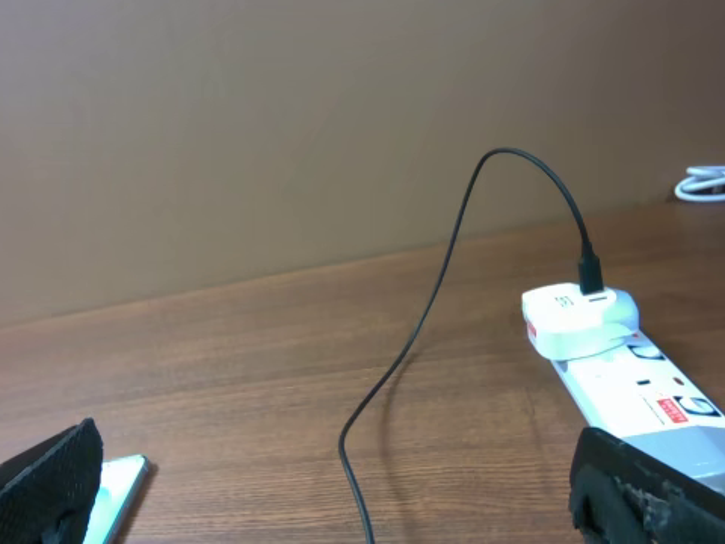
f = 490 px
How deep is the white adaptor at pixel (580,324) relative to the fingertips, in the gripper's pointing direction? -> It's 0.206 metres.
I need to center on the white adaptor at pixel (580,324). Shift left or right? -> I'm going with right.
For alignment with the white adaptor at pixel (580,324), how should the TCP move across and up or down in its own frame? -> Move 0.159 metres right and 0.093 metres down.
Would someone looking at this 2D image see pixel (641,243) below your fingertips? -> No.
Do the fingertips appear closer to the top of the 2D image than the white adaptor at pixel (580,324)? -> No.
